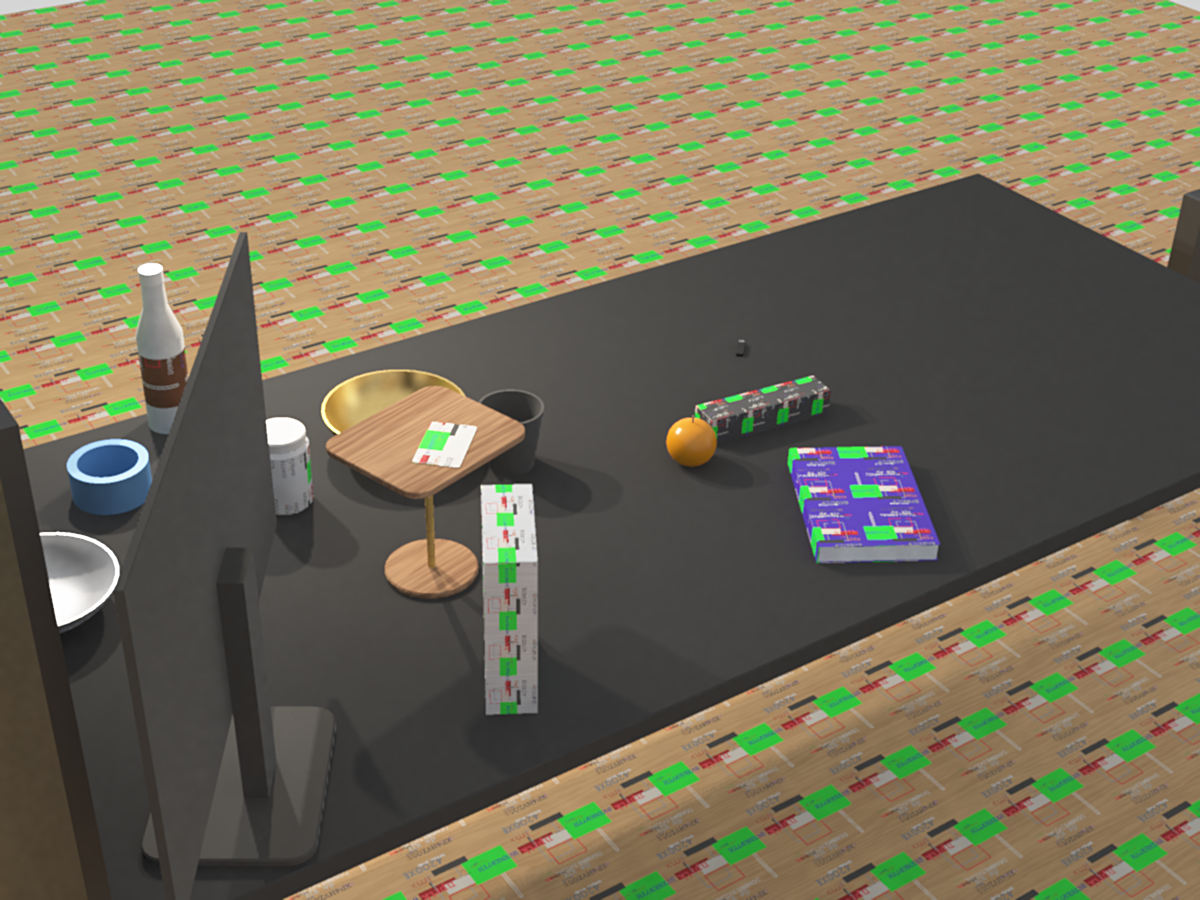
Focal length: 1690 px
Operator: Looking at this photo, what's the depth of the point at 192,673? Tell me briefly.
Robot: Looks like 144 cm.
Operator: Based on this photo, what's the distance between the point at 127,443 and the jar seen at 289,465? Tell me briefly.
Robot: I get 24 cm.
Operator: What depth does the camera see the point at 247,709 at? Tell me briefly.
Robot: 162 cm from the camera.
